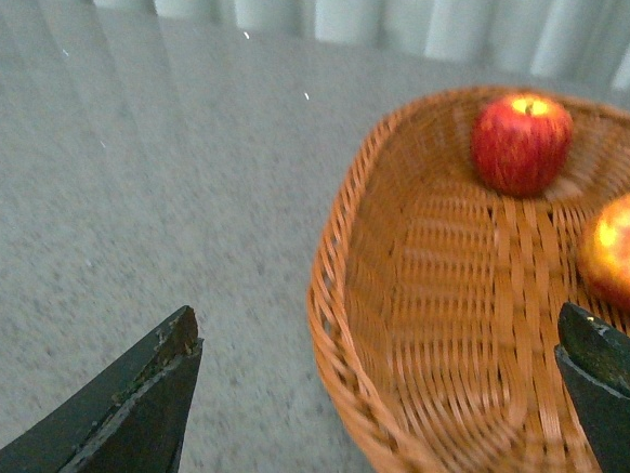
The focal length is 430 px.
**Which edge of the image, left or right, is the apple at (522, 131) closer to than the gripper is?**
right

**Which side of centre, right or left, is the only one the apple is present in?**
right

